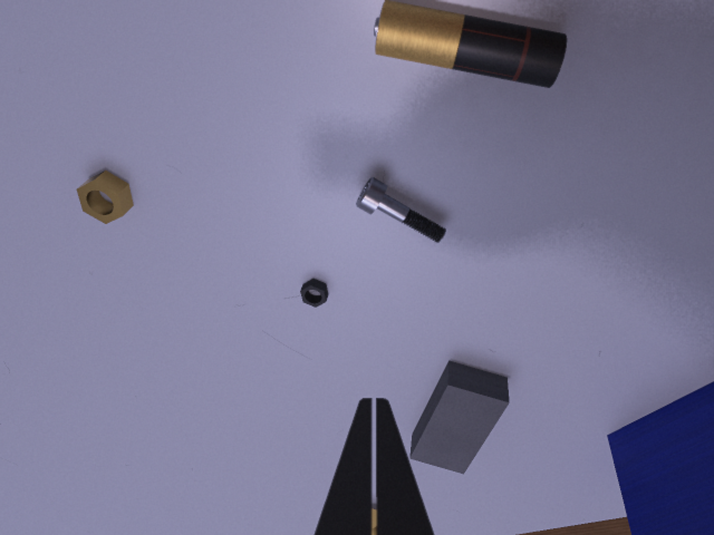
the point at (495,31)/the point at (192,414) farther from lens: The point at (192,414).
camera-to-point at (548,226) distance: 19.1 cm.
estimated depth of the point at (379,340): 23.4 cm.
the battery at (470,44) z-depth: 14.8 cm.
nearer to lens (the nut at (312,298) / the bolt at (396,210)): The bolt.
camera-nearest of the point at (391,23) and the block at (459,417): The point at (391,23).
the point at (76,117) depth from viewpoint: 19.5 cm.
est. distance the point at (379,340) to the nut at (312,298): 3.5 cm.
